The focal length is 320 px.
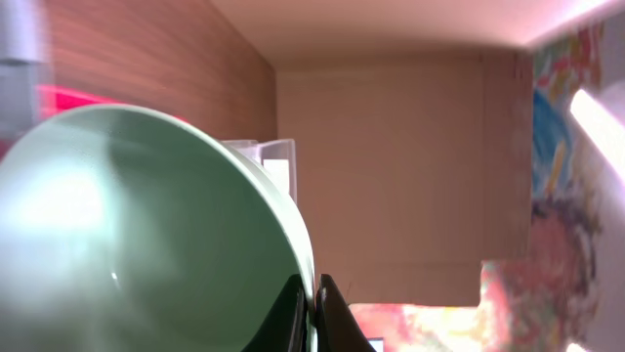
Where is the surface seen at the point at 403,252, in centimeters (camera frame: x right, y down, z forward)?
(29.2, 24.4, 101.7)

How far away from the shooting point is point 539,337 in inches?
86.43

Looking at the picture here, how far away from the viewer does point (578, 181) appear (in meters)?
2.057

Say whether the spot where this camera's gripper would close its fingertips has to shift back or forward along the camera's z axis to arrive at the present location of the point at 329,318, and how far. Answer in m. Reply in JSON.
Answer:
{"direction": "back", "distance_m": 0.030}

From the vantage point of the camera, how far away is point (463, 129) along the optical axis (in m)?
0.951

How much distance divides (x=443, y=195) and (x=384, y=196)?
18.1 cm

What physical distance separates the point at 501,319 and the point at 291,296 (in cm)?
271.2

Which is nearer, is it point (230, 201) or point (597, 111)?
point (230, 201)

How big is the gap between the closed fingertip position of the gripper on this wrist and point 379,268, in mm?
1000

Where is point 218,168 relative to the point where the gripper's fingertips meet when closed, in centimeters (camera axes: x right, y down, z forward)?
(-3.3, -3.7, 1.9)

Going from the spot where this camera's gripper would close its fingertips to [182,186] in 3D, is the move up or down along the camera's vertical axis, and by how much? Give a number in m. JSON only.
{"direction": "up", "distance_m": 0.030}

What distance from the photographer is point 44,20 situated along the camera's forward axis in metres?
0.251

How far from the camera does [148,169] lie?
119 millimetres

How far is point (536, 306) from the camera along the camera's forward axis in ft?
7.137

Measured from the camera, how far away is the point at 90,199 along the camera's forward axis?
0.118m

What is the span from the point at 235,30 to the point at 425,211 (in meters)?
0.740

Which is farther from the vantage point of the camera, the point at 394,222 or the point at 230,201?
the point at 394,222

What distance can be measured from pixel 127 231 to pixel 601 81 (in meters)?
2.687

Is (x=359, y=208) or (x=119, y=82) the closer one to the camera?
(x=119, y=82)

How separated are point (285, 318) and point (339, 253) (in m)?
1.019

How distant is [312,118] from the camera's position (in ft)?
3.366

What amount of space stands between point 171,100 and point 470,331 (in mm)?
2572

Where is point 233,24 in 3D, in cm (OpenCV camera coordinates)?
(-16.8, -32.3, 67.0)

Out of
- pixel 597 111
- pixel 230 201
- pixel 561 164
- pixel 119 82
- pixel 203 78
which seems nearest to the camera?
pixel 230 201

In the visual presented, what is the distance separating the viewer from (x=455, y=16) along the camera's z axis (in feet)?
2.206

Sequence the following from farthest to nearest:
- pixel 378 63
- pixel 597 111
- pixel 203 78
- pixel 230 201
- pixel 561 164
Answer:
pixel 561 164 → pixel 597 111 → pixel 378 63 → pixel 203 78 → pixel 230 201

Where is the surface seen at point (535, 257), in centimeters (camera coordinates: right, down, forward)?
(152.4, 55.3, 214.8)
